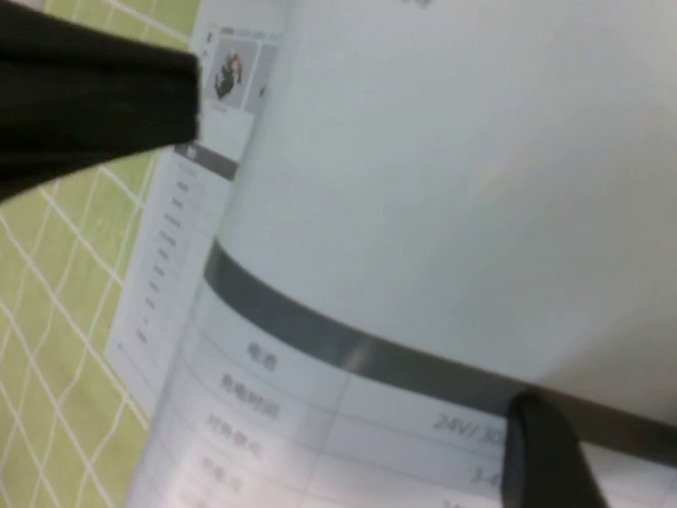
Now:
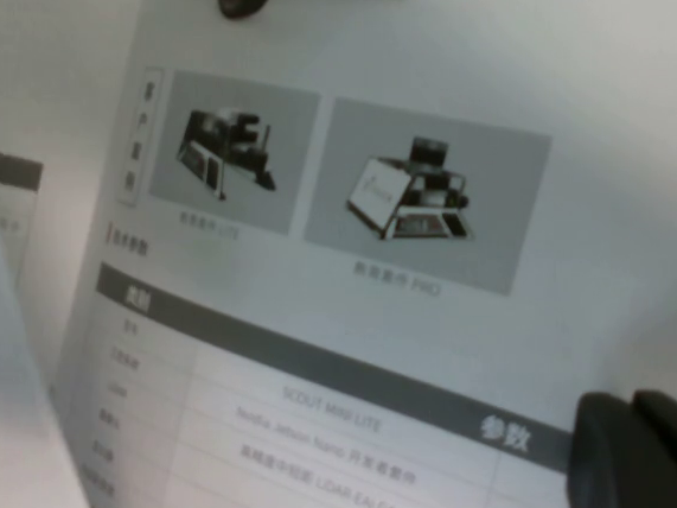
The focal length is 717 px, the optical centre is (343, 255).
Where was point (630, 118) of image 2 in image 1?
out of view
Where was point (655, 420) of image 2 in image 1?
on the gripper
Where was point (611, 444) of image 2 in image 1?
on the gripper
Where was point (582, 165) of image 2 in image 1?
out of view
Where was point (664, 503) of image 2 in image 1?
on the gripper
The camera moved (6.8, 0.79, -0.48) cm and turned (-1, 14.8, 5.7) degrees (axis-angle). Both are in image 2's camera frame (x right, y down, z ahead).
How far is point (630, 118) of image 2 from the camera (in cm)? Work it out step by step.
In image 1: out of view, so can't triangulate
Depth ≈ 12.2 cm
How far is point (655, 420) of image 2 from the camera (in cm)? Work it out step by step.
In image 1: it moves with the camera, so can't triangulate
Depth ≈ 10.5 cm
